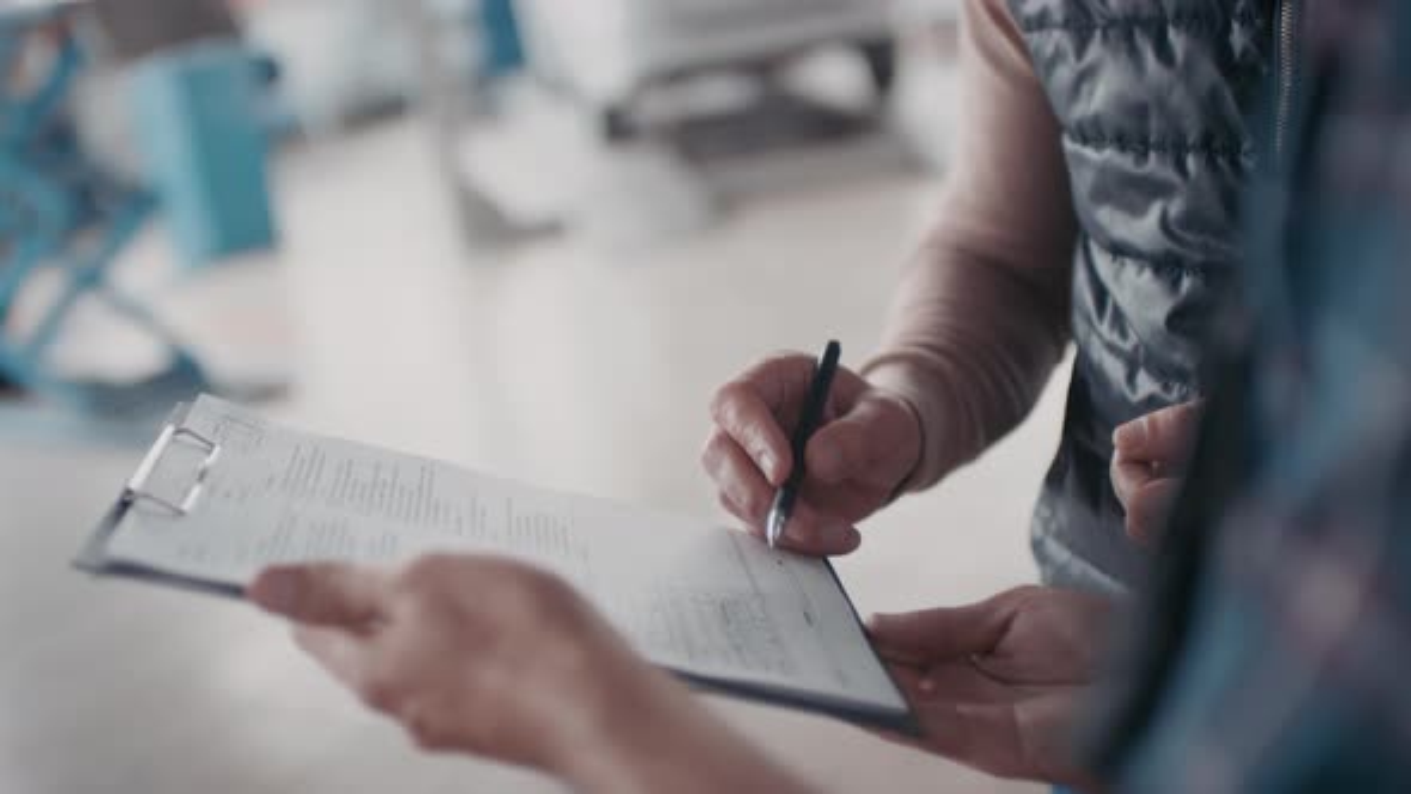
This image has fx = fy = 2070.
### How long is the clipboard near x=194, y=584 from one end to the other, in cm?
Approximately 30.3 cm.

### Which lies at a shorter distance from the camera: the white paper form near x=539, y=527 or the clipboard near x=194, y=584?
The clipboard.

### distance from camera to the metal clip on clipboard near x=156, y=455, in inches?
Approximately 30.9 in.

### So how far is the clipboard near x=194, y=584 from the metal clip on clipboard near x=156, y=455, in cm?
Approximately 8.0 cm.

